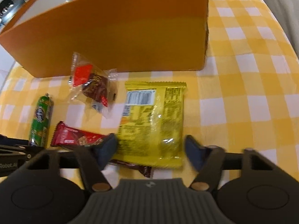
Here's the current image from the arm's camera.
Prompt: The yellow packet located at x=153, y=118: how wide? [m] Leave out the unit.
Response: 0.062

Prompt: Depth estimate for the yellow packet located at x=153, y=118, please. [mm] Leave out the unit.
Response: 160

